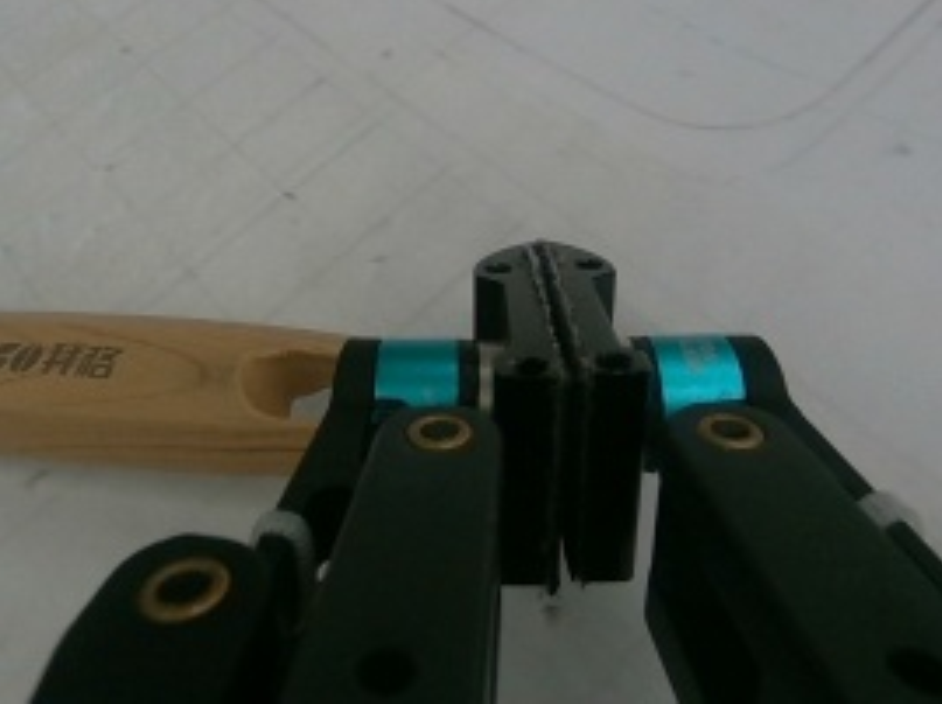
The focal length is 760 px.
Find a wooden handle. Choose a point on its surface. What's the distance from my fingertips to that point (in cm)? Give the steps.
Where the fingertips would meet: at (518, 326), depth ~ 11.2 cm
Wooden handle: at (127, 390), depth ~ 11.5 cm
Ahead = object depth - fingertip depth = 11.5 - 11.2 = 0.3 cm
Right of the fingertips ~ -5.9 cm
Down from the fingertips ~ 1.0 cm
Total distance = sqrt(ahead**2 + right**2 + down**2) = sqrt(0.3**2 + (-5.9)**2 + 1.0**2) = 6.0 cm
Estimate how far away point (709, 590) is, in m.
0.064
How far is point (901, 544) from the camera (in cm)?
6.0
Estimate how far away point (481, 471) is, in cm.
6.3
